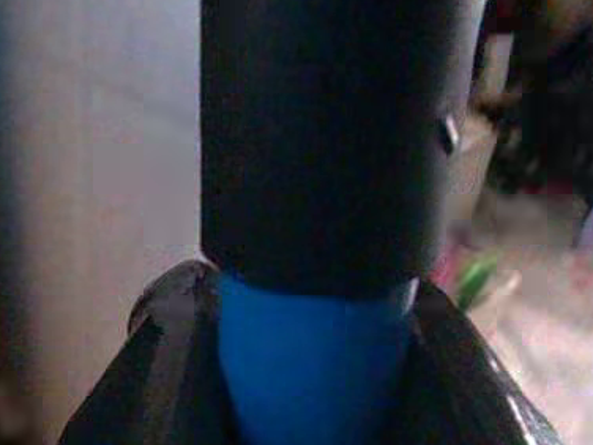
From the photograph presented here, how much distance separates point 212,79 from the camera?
63 mm

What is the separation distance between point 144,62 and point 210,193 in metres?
0.40

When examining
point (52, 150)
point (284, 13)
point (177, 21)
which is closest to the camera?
point (284, 13)

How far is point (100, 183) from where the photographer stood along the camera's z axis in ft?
1.68

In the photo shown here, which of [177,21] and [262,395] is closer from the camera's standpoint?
[262,395]

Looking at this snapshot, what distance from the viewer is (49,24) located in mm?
508

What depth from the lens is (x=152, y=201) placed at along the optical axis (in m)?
0.47

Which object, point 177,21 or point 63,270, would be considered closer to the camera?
point 177,21

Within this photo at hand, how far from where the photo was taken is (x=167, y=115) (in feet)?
1.42

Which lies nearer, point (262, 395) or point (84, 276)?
point (262, 395)

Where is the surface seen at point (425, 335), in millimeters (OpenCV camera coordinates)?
(15, 13, 76)

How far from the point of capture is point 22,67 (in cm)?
55.3

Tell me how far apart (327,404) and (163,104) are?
1.283ft

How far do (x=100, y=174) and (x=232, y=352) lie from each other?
47.1 cm

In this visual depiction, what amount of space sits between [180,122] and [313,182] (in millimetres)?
380

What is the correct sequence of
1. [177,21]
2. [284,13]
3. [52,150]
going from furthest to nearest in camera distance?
[52,150], [177,21], [284,13]

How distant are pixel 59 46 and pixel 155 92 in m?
0.13

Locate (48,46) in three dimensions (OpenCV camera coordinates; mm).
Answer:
(-203, -144, 517)

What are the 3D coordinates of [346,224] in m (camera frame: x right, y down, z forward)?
(0.004, 0.000, 0.060)

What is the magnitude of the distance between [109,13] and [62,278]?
0.27 m

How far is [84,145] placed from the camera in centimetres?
51.6

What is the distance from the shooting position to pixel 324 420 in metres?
0.07

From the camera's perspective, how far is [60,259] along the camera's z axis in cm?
59.7
